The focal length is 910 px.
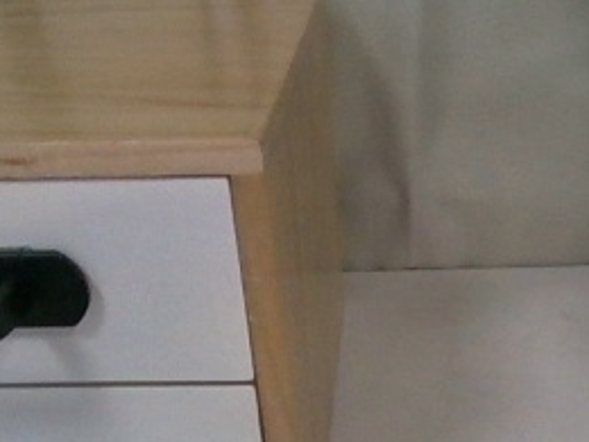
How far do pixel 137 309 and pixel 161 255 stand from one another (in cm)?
2.4

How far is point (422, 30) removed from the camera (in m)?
0.559

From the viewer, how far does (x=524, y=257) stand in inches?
24.85

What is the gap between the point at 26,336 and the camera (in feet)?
1.077

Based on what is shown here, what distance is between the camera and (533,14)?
0.557 meters

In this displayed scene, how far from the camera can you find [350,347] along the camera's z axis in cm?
55.3

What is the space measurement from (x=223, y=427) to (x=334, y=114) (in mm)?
291

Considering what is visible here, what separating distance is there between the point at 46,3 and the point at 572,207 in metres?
0.350

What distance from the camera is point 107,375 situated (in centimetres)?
33.2

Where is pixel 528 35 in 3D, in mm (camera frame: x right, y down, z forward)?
(147, -116, 563)

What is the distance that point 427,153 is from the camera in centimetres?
59.9

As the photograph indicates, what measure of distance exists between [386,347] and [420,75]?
0.563ft

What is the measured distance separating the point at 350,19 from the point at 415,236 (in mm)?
157

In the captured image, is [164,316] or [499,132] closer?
[164,316]

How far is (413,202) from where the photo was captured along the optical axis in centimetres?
61.6

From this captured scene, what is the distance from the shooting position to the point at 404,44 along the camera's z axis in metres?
0.561

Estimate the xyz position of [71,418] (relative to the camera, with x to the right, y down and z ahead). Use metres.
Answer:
(-0.082, 0.074, 0.343)

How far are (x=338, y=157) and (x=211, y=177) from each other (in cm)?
31.0

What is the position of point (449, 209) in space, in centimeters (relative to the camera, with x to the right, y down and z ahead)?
(10.7, -0.8, 61.9)
